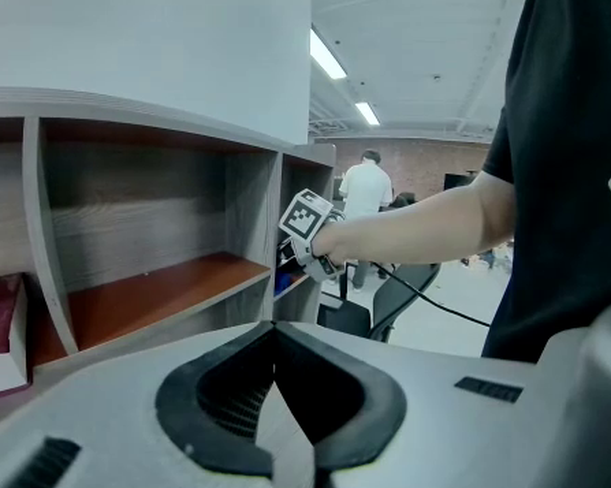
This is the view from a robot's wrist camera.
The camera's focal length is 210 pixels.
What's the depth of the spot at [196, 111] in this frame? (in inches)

11.1

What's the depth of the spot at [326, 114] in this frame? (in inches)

158.8

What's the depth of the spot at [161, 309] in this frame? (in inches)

8.5

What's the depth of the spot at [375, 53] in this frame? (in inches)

77.4

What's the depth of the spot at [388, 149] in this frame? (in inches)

172.2

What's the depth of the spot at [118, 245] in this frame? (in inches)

9.0

